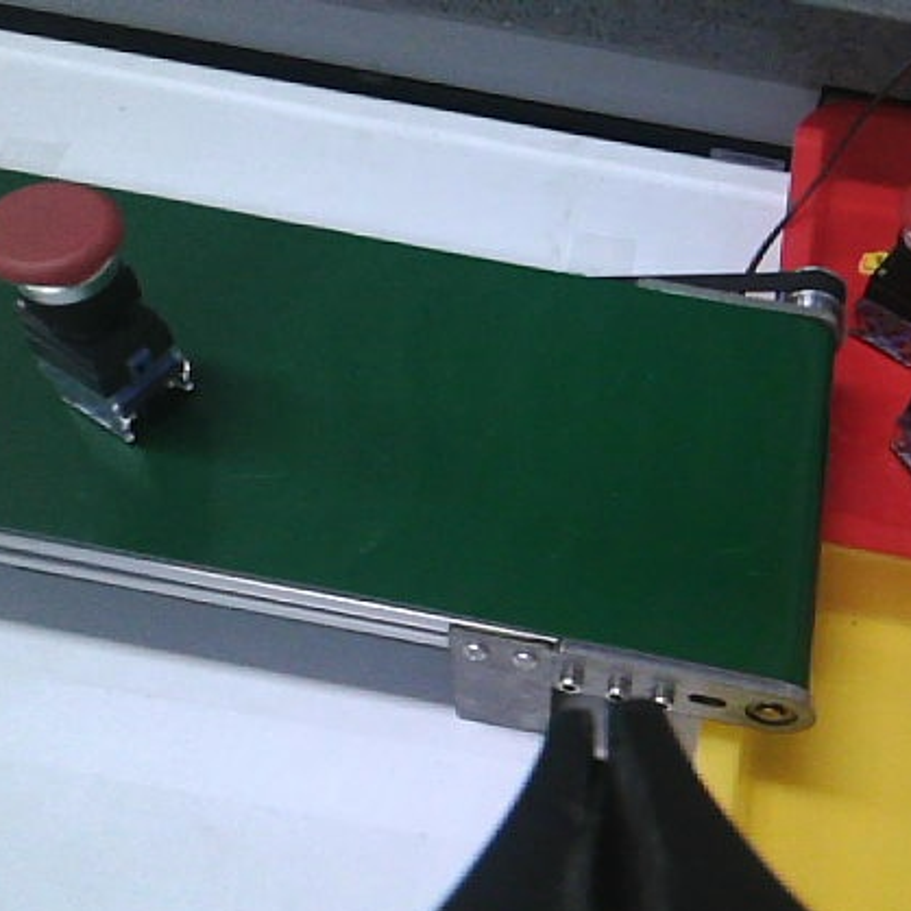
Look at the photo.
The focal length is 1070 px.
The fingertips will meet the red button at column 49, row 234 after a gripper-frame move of 15.8 cm to the left, 3.4 cm up and 21.0 cm forward.
